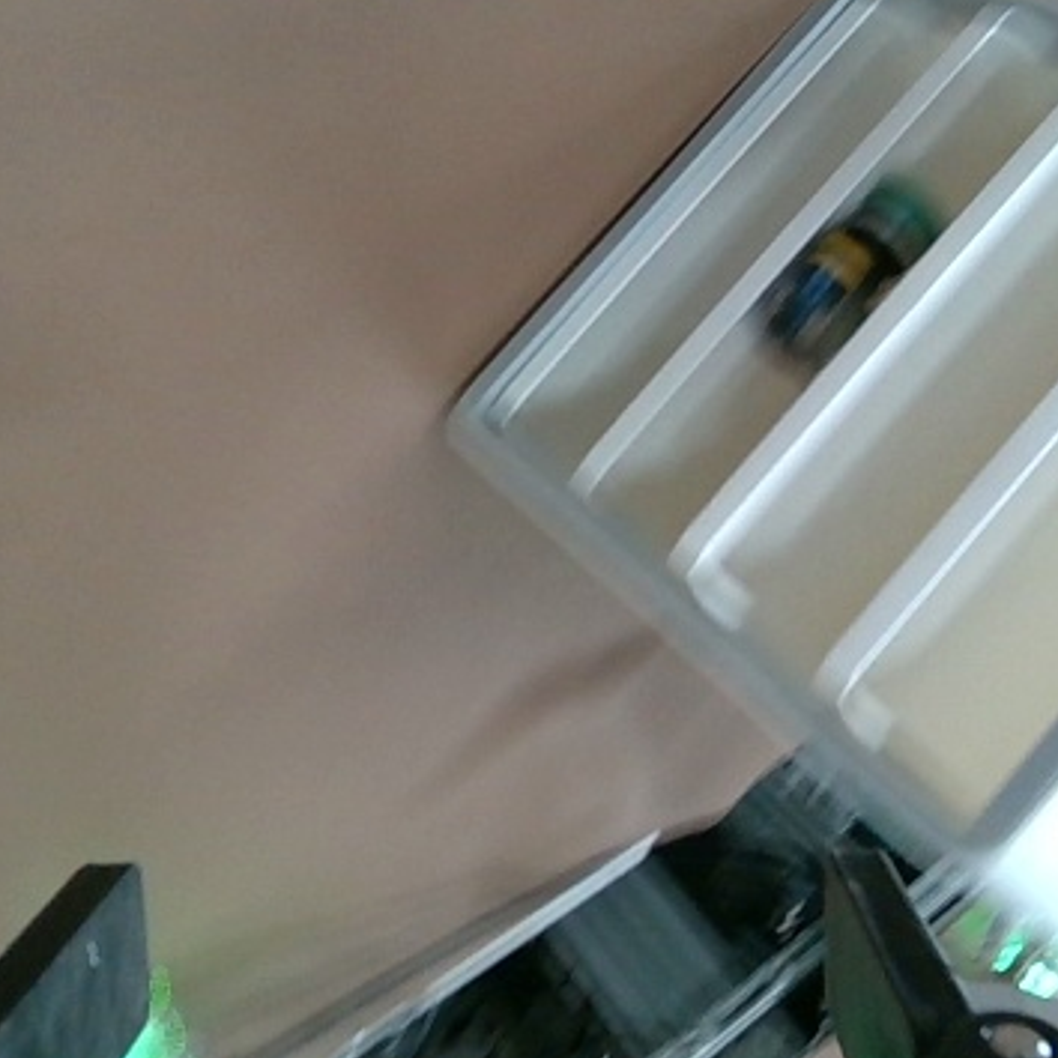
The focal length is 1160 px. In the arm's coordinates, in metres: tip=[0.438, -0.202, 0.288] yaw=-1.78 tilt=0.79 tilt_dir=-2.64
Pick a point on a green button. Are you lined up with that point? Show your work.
Green button: at (853, 270)
Going straight down, the gripper lands at: (2, 172)
Gap right in the image ≈ 0.264 m
Gap up in the image ≈ -0.070 m
Image right, in the arm's axes = (cos(yaw), sin(yaw)) = (cos(-1.78), sin(-1.78)) = (-0.208, -0.978)
Image up, in the arm's axes = (-sin(yaw), cos(yaw)) = (0.978, -0.208)
Move = gap right × image right + gap up × image up = 0.264 × (-0.208, -0.978) + (-0.070) × (0.978, -0.208) = (-0.123, -0.244) m
New position = tip + move = (0.438, -0.202) + (-0.123, -0.244) = (0.315, -0.446) m
Length of the move = √((-0.123)² + (-0.244)²) = 0.273 m
Lined up (within 0.02 m)? 0.273 ≥ 0.02, so no
